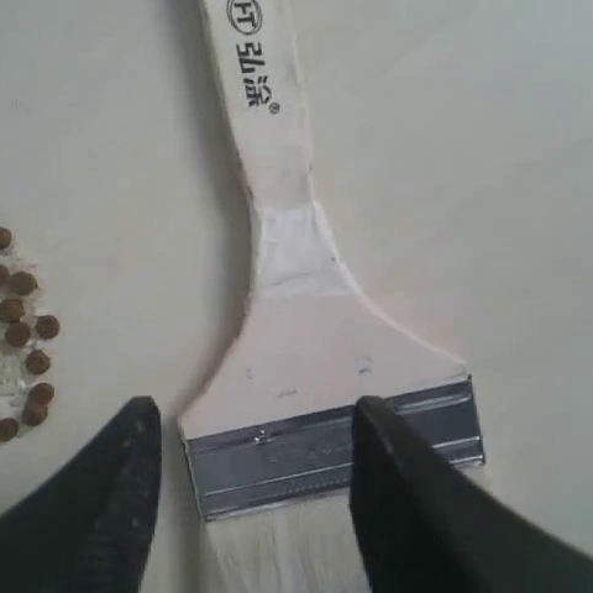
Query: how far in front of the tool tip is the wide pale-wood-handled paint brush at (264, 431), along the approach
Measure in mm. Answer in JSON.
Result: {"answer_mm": 63}
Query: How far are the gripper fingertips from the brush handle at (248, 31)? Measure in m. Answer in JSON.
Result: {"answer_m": 0.121}
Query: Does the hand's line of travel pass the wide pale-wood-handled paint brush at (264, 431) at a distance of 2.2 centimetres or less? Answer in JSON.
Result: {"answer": false}
